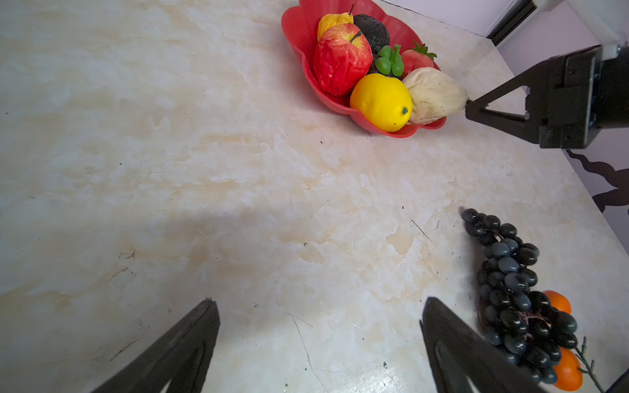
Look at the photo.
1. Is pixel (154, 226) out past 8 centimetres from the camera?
yes
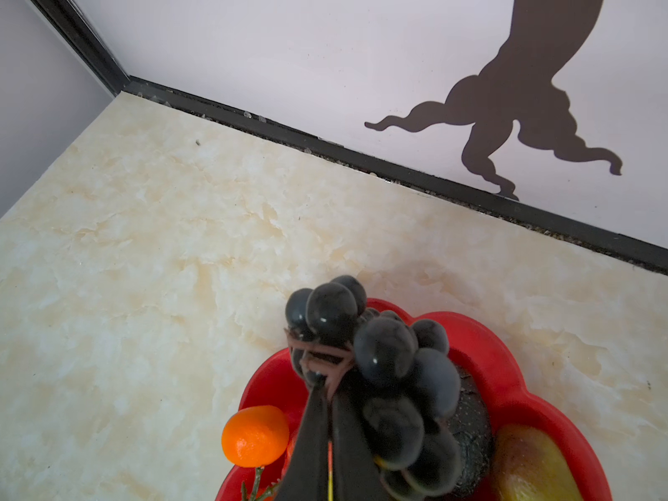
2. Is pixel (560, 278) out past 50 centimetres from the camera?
no
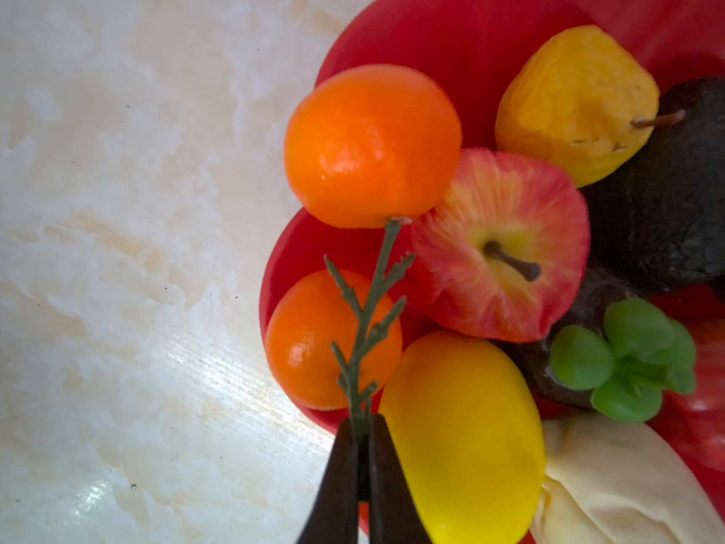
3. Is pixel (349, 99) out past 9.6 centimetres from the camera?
no
